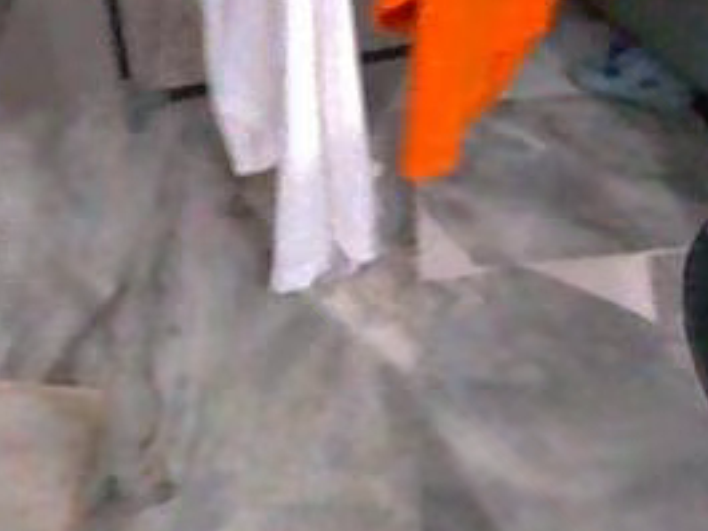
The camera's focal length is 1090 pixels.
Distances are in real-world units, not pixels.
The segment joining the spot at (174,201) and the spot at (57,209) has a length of 5.1 inches.
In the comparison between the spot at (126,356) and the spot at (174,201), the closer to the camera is the spot at (126,356).
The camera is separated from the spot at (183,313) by 42.7 inches.
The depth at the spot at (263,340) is 42.0 inches.
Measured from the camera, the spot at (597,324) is 43.8 inches away.
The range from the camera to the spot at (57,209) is 46.7 inches.
